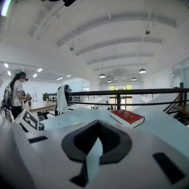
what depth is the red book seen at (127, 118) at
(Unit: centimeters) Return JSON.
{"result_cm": 37.9}
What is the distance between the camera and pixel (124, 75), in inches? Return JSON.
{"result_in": 222.5}
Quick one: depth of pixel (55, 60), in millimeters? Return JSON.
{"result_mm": 2539}
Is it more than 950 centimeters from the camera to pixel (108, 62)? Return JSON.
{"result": false}
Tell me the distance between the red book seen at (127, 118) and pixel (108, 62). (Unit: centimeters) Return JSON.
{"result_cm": 503.1}
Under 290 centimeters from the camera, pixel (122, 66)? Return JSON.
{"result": false}
